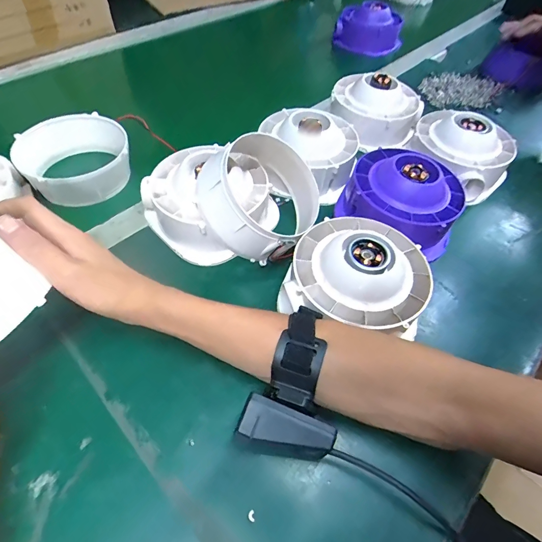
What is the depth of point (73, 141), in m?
0.402
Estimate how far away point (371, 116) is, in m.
0.504
